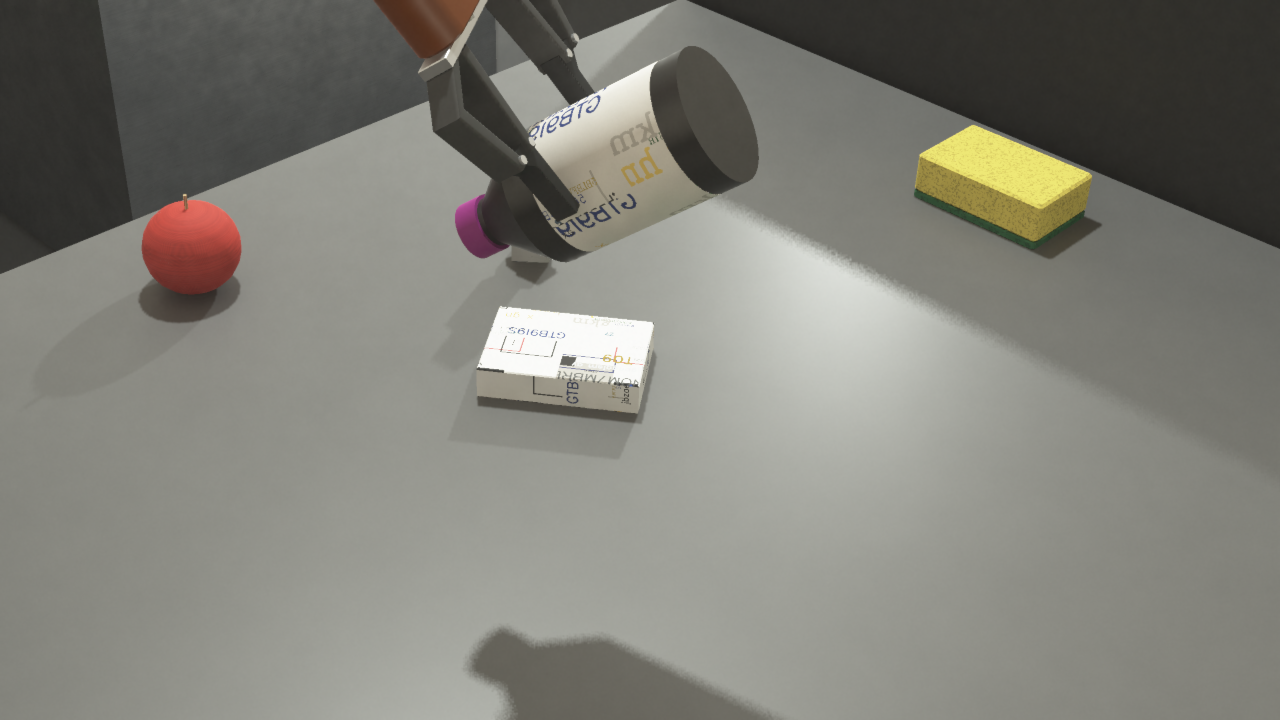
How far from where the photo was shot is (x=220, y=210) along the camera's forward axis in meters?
1.164

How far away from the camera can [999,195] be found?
125.6 cm

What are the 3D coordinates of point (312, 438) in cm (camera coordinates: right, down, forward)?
(-19.7, 4.7, 105.3)

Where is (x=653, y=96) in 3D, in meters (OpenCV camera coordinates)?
(0.006, -0.120, 0.798)

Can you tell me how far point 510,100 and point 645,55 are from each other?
143 millimetres

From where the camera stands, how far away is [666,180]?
80.6cm

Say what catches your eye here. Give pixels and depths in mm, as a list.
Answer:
- box [566, 360]: 1090 mm

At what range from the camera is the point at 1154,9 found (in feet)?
4.198

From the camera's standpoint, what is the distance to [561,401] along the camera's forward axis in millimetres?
1085

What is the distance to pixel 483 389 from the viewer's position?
1.088 m

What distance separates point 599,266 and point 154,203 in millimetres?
1317

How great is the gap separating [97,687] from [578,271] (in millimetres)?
464

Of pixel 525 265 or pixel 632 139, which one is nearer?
pixel 632 139

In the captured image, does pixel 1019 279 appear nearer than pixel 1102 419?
No

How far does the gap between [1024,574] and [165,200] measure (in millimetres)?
1682

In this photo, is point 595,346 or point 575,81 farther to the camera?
point 595,346

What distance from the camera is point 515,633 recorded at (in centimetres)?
92.4

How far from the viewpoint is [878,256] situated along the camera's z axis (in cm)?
124.3
